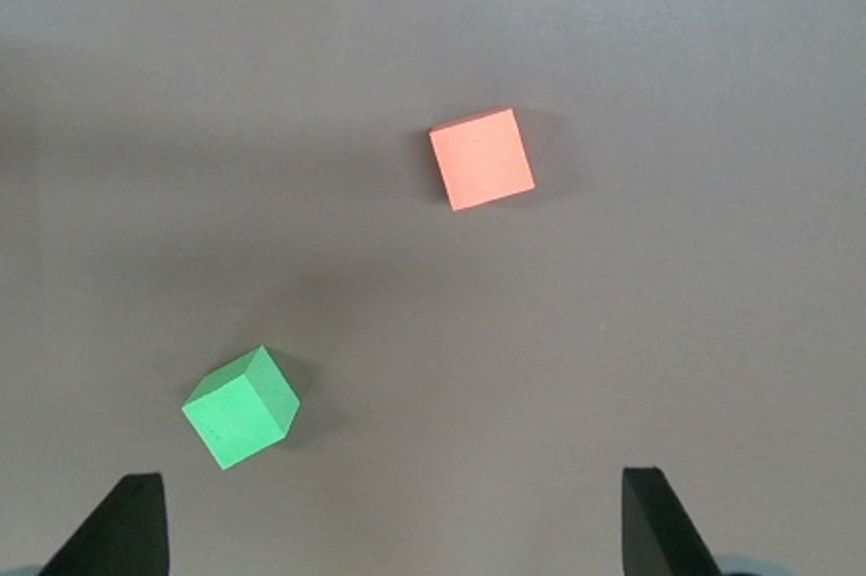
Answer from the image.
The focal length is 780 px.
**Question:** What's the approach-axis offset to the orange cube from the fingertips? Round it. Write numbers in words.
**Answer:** Forty centimetres

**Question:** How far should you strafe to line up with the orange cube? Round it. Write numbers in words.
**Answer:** Four centimetres right

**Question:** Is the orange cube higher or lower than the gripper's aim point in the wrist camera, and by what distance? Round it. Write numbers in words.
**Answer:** Five centimetres up

